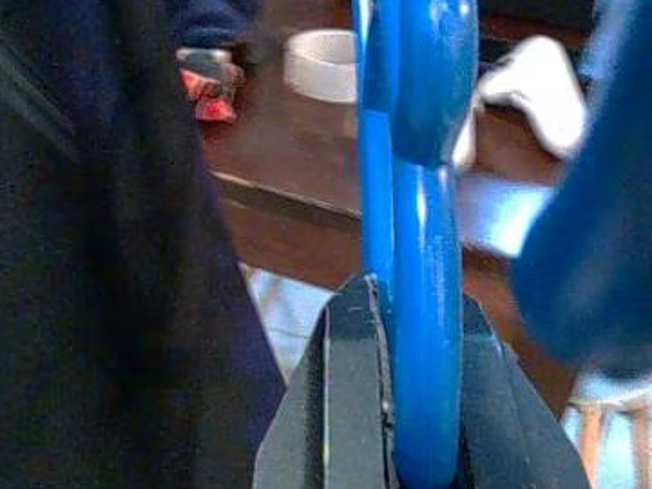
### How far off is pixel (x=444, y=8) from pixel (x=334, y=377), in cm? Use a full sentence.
Measured in 3D, the distance from pixel (x=334, y=377) to pixel (x=444, y=8) is 4.0 cm.

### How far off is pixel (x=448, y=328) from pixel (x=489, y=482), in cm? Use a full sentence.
Measured in 3D, the distance from pixel (x=489, y=482) to pixel (x=448, y=328) is 1.4 cm.

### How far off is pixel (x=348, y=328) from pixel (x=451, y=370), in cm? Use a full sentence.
Measured in 3D, the distance from pixel (x=451, y=370) to pixel (x=348, y=328) is 1.9 cm.

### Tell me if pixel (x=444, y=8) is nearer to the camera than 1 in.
No

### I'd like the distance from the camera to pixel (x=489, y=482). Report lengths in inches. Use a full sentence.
In this image, the depth of pixel (x=489, y=482) is roughly 2.7 in.

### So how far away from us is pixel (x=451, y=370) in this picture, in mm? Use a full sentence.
From the lens, pixel (x=451, y=370) is about 69 mm away.

